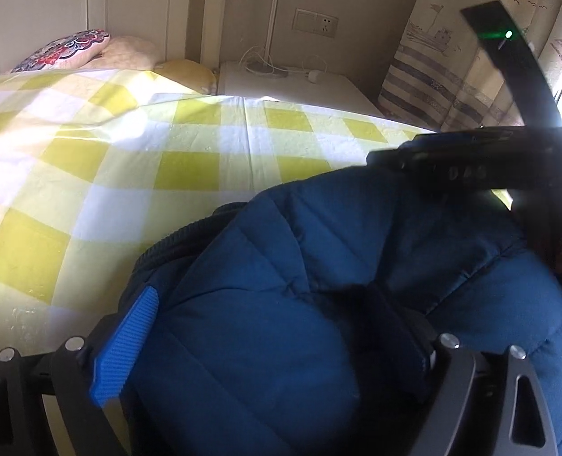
the point at column 422, row 121 range from camera (m): 0.806
the point at column 352, row 157 distance from the point at column 83, row 276 (m): 0.289
more distant: the point at column 295, row 126 or the point at column 433, row 113: point at column 433, row 113
Euclidean distance the point at column 433, row 113 to the point at column 250, row 446 (m): 0.981
camera distance difference the point at column 404, row 7 vs the point at column 250, row 446 (m): 0.692
the point at column 83, row 276 camera distance (m): 0.145
distance between the point at column 295, row 126 and the point at column 422, row 121 (m): 0.715
